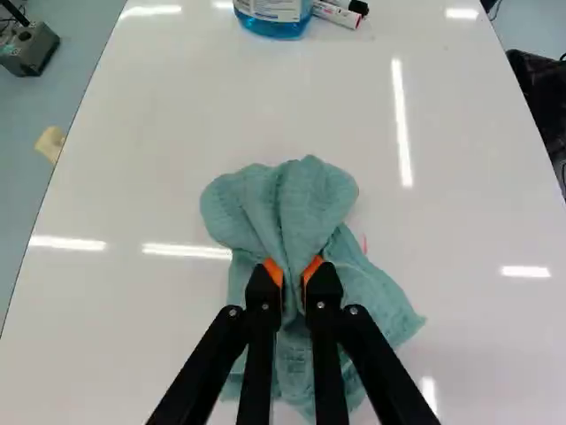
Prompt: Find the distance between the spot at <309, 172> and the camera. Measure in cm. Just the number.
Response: 19.9

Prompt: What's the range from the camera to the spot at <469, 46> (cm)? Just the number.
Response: 30.5

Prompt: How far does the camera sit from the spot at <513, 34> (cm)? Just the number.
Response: 143.3

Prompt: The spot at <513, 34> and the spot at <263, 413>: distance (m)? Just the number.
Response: 2.555

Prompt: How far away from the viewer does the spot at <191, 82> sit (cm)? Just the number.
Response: 28.3

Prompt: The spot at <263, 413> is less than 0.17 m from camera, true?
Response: yes

